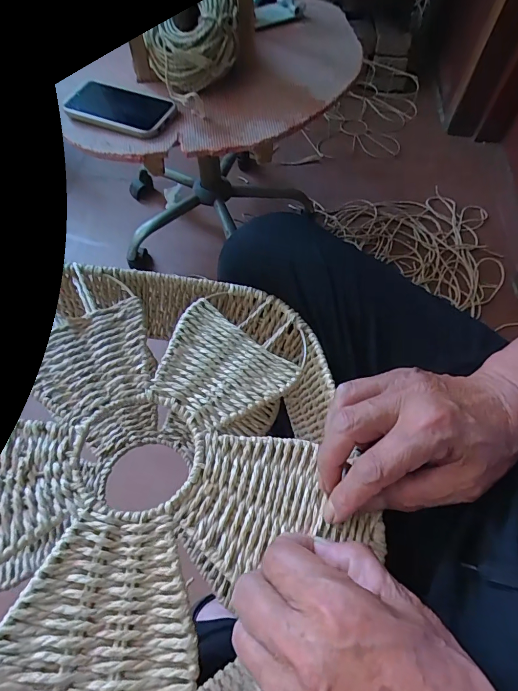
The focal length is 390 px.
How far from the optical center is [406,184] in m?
1.26

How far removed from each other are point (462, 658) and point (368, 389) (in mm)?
148

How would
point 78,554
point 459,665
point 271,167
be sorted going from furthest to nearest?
1. point 271,167
2. point 78,554
3. point 459,665

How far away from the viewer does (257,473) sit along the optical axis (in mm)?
280

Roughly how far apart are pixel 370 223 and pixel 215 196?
1.364 feet

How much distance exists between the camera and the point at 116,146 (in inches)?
21.20

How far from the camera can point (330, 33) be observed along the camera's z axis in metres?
0.63

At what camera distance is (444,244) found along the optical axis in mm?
977

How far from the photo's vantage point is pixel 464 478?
9.73 inches

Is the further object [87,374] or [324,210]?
[324,210]

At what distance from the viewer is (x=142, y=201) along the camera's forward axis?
1.02 meters

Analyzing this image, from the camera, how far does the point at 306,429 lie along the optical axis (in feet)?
1.26

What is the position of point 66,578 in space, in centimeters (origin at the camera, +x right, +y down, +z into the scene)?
(-11.3, 13.7, 22.6)

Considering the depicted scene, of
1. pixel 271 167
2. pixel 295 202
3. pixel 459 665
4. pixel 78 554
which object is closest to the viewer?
pixel 459 665

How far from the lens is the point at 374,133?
113.3 cm

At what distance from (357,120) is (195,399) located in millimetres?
1160

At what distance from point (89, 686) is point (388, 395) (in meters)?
0.24

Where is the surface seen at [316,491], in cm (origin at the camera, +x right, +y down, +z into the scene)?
(4.2, 10.7, 28.2)

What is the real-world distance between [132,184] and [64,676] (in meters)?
1.02

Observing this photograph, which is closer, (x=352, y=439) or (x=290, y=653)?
(x=290, y=653)

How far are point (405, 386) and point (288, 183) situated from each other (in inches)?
38.21

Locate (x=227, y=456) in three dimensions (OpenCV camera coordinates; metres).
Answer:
(-0.023, 0.081, 0.282)

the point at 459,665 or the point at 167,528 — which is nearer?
the point at 459,665
